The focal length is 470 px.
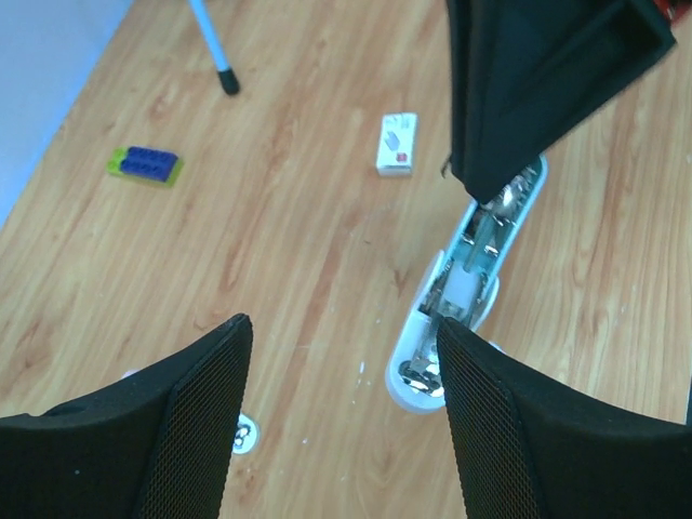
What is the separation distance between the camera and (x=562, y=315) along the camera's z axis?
33.0 centimetres

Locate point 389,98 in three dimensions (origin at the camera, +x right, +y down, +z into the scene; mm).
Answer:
(42, -155, 452)

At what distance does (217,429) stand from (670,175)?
0.372m

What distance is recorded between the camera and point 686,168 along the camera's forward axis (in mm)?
341

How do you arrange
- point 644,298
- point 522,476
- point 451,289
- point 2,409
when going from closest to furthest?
point 522,476 < point 451,289 < point 644,298 < point 2,409

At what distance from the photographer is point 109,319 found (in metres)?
0.456

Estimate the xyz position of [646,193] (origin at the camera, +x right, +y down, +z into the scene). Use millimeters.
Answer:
(222, -49, 343)

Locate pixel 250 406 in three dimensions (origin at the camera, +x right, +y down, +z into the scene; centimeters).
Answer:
(-7.8, 11.9, 37.7)

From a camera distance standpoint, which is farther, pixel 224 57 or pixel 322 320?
pixel 224 57

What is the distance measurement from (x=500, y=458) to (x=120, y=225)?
501 millimetres

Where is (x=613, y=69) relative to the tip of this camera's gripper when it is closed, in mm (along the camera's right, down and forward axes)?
(94, -86, 13)

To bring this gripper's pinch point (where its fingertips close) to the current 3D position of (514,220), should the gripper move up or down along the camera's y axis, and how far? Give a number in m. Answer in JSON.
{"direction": "up", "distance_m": 0.036}

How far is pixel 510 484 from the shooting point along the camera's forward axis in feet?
0.268

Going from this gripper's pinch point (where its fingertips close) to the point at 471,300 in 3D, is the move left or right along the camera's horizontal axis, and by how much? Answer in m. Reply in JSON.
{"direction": "right", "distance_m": 0.051}

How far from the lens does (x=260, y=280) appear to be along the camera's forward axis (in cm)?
41.9

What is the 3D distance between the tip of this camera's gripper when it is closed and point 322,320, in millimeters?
239

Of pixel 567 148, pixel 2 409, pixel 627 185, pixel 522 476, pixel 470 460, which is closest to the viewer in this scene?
pixel 522 476

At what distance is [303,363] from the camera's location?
377mm

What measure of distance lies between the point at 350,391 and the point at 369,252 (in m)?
0.116

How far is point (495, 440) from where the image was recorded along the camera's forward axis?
0.294 feet

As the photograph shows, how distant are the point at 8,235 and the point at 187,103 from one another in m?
0.268

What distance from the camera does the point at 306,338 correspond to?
0.384 metres

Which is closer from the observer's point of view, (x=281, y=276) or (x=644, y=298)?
(x=644, y=298)

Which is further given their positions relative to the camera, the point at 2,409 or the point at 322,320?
the point at 2,409

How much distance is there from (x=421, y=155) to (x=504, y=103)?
25.2 cm

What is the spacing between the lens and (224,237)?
1.477ft

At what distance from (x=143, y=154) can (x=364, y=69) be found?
9.91 inches
